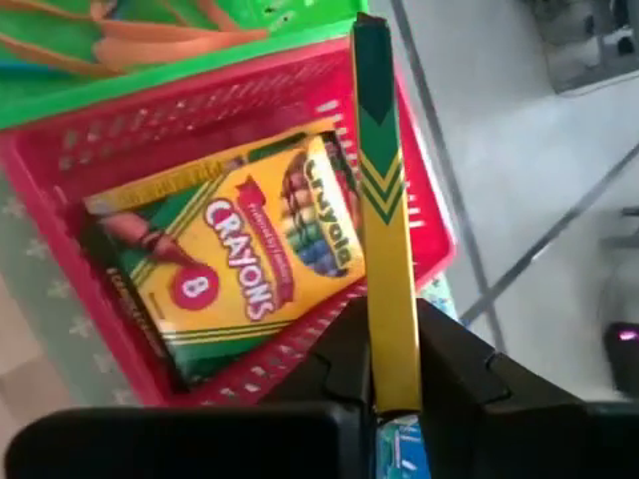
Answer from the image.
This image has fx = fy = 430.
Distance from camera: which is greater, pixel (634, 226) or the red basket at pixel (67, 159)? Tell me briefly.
Pixel (634, 226) is deeper.
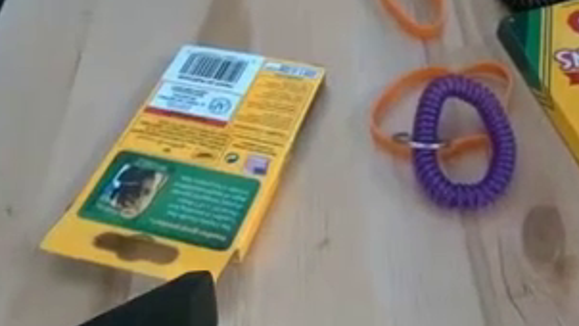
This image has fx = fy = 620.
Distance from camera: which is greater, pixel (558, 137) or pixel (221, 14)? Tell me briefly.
Pixel (221, 14) is deeper.
